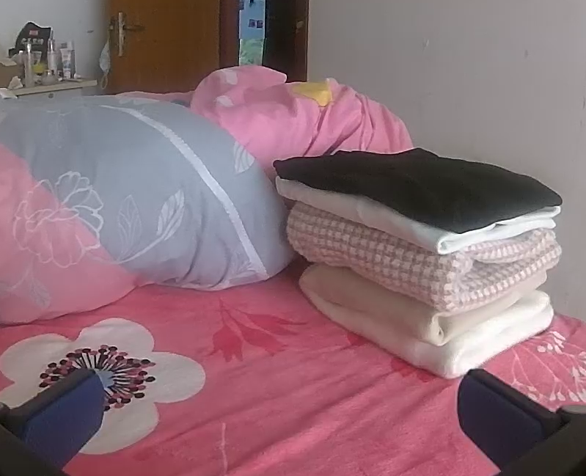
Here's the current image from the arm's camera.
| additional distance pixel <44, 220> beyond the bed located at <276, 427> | 90 mm. |
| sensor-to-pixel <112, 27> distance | 2396 mm. |
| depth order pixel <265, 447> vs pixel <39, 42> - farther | Pixel <39, 42>. |
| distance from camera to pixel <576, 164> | 1441 mm. |
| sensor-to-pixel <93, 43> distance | 2592 mm. |
